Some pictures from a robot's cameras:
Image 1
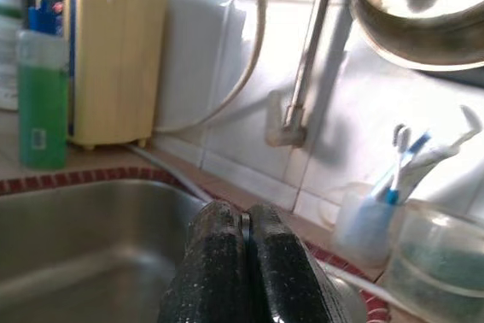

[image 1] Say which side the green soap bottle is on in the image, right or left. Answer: left
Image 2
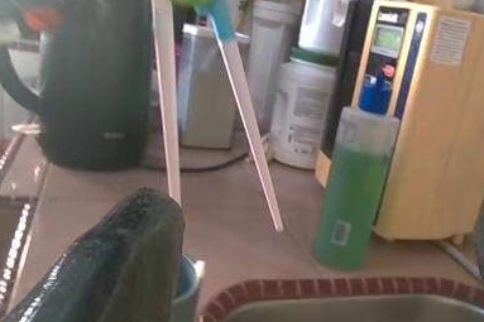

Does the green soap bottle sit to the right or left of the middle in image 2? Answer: right
